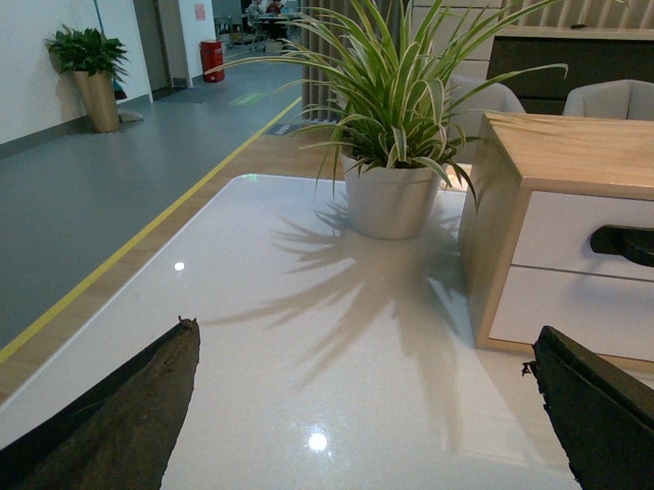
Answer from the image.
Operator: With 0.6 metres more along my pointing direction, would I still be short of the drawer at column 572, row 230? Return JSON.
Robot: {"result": false}
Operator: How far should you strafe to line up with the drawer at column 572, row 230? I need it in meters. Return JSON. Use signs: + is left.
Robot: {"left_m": -0.217}
